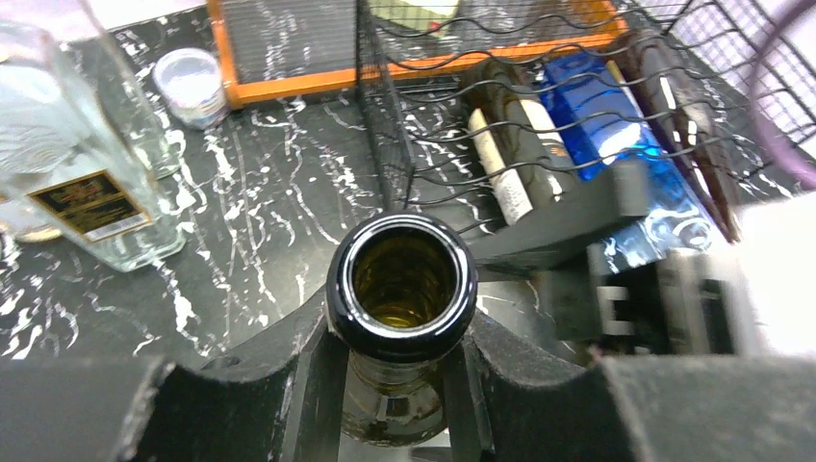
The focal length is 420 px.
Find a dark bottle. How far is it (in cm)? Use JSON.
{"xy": [400, 283], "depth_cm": 12.4}
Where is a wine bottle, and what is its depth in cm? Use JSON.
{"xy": [508, 144], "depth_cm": 37.6}
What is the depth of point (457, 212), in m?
0.424
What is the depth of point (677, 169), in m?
0.375
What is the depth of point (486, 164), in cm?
39.1
